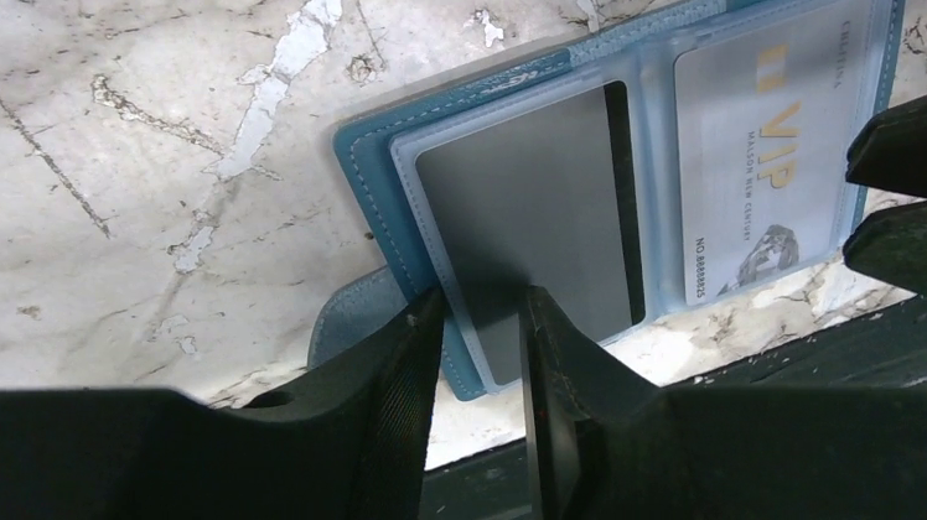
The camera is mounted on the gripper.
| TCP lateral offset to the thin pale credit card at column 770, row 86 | 8 centimetres to the right |
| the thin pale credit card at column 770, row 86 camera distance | 14 centimetres |
